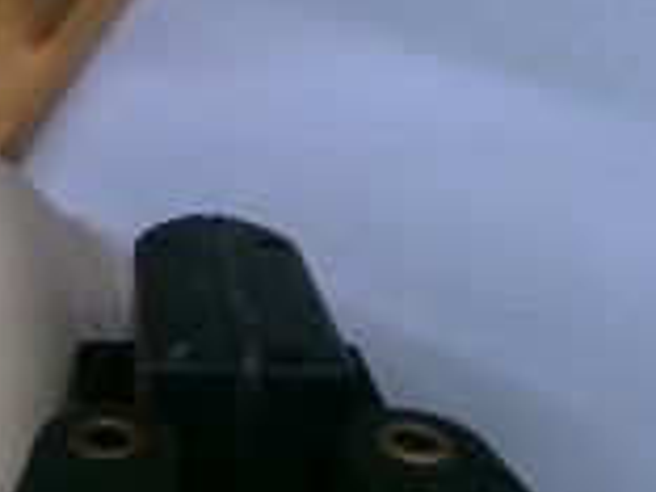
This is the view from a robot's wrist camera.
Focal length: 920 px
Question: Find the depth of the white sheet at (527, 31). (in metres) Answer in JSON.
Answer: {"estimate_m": 0.187}

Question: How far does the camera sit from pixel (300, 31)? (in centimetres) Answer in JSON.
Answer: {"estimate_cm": 18.3}

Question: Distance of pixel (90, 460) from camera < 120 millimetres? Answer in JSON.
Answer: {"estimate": true}

